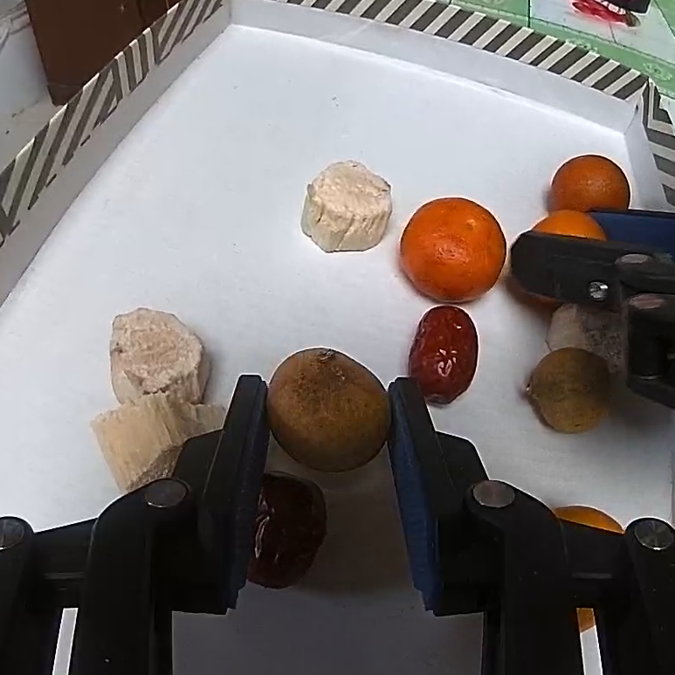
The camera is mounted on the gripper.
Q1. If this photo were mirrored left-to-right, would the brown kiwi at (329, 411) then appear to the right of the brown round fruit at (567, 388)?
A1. yes

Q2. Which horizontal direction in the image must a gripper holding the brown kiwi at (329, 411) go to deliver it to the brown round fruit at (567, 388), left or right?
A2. right

